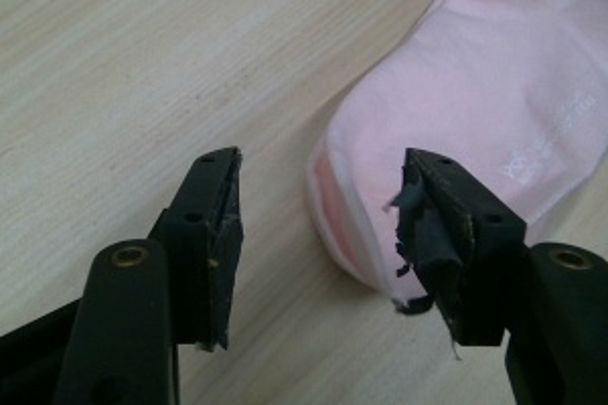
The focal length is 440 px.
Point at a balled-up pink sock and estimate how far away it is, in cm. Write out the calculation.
Location: (548, 37)
Edges: (416, 25), (579, 180)
Span in the image = √((579 - 416)² + (180 - 25)²) = 225 px
True span ≈ 8.3 cm
Depth = focal length × true span / span in the image = 440 × 8.3 / 225 = 16.2 cm
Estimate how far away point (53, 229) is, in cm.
13.7
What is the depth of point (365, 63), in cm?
17.1
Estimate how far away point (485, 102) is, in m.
0.16
